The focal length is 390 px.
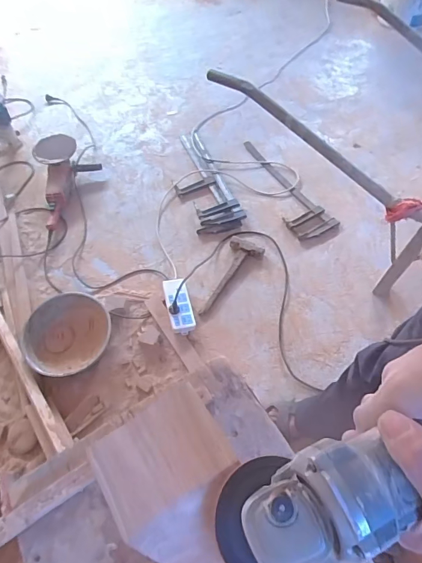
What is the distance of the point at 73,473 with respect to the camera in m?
0.435

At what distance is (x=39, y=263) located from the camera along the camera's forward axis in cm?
144.0

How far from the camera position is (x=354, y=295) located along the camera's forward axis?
134.7cm

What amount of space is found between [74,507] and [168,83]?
2.003m

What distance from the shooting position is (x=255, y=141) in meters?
1.811

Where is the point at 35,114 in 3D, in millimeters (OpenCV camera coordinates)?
(-839, -799, 1868)

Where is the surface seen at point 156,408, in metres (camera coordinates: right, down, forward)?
(-0.052, 0.121, 0.371)

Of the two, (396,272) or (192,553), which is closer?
(192,553)

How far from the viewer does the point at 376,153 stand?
1.661 m

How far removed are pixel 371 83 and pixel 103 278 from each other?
159.6 centimetres

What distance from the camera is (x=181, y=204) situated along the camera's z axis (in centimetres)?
157.6

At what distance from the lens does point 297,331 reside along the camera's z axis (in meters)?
1.294

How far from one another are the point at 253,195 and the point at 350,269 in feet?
1.603

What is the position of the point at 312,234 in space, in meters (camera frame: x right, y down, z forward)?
(0.381, -0.175, 1.467)

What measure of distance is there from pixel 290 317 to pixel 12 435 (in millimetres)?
918

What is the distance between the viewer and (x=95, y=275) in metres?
1.409

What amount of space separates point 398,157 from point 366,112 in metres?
0.328

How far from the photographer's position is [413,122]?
1812mm

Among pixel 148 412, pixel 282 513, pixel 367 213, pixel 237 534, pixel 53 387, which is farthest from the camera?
pixel 367 213

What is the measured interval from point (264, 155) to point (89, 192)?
2.500ft

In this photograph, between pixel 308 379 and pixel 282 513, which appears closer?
pixel 282 513

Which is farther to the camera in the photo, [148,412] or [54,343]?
[54,343]

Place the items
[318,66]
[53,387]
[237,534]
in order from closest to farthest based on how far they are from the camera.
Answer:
[237,534] < [53,387] < [318,66]
